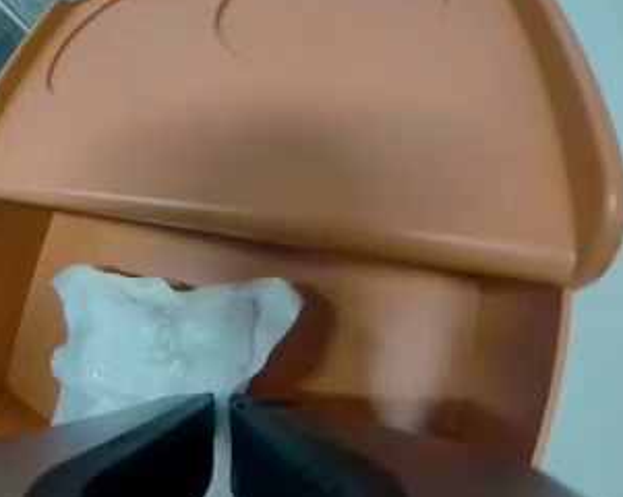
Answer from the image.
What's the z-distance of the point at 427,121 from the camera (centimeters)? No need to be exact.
7 centimetres
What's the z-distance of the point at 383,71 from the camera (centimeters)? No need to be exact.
8 centimetres
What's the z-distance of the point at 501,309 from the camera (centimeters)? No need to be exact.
10 centimetres
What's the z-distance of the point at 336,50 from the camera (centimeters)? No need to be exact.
9 centimetres
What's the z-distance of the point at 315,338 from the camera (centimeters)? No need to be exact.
12 centimetres
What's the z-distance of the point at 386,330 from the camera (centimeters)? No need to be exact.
12 centimetres
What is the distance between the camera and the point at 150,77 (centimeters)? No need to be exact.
9 centimetres
